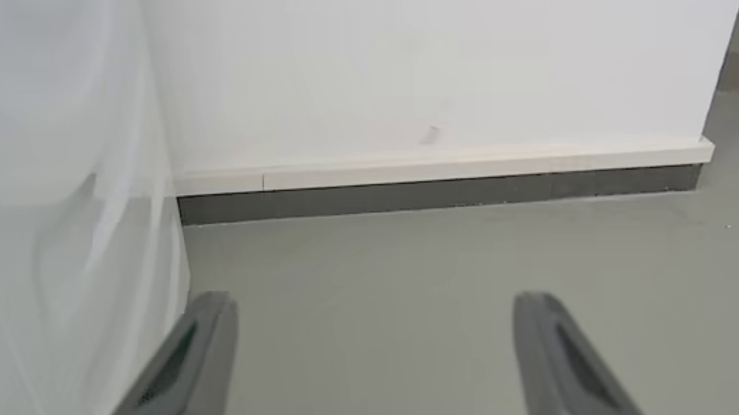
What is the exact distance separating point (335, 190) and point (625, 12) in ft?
1.320

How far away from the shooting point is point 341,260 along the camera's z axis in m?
0.845

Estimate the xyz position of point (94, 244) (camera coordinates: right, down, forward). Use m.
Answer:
(-0.175, 0.023, 0.441)

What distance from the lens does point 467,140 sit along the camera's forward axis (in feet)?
2.933

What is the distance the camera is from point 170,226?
751 millimetres

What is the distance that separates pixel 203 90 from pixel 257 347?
0.311 metres

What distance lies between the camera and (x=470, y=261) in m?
0.845

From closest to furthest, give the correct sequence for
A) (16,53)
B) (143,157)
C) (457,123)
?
(16,53)
(143,157)
(457,123)

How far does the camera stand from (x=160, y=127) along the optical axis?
0.734 meters

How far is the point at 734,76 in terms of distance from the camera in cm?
124.4

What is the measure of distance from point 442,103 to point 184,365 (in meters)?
0.793

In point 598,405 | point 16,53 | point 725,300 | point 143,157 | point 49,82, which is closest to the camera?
point 598,405

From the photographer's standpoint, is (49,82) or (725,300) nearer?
(49,82)

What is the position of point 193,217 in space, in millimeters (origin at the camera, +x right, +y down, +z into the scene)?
(-228, 13, 902)

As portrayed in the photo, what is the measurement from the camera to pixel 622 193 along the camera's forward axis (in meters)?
0.956

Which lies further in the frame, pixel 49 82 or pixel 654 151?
pixel 654 151

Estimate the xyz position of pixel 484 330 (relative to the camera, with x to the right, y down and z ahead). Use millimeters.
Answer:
(122, 131, 745)

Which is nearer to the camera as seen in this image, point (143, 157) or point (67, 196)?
point (67, 196)

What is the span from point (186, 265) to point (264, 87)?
229mm

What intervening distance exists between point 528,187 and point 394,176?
0.183m

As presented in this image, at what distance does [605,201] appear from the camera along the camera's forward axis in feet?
3.128

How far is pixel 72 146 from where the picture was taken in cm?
41.2

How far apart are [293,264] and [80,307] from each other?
0.451 meters
